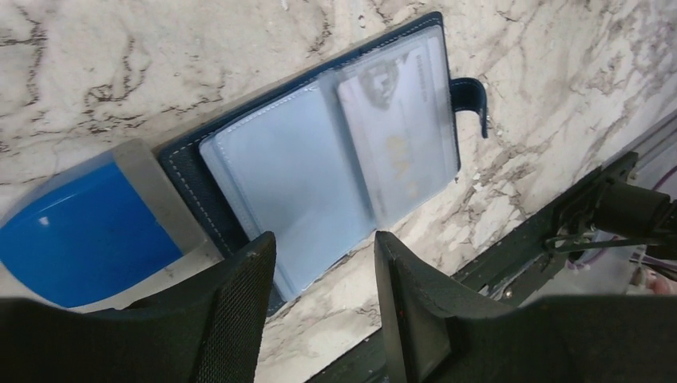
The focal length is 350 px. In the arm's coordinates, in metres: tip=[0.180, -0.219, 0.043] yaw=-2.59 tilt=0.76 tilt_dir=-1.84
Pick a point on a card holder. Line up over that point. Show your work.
Card holder: pixel (275, 175)
Going straight down, the gripper lands at: (299, 220)
Gap right in the image ≈ -0.011 m
Gap up in the image ≈ 0.024 m
Image right, in the arm's axes = (cos(yaw), sin(yaw)) = (cos(-2.59), sin(-2.59)) = (-0.852, -0.524)
Image up, in the arm's axes = (-sin(yaw), cos(yaw)) = (0.524, -0.852)
Move = gap right * image right + gap up * image up = -0.011 * (-0.852, -0.524) + 0.024 * (0.524, -0.852) = (0.022, -0.015) m
Goal = tip + move = (0.180, -0.219) + (0.022, -0.015) = (0.202, -0.234) m
Length of the move = sqrt(0.022^2 + (-0.015)^2) = 0.027 m
Already lined up (within 0.02 m)? 0.027 >= 0.02, so no
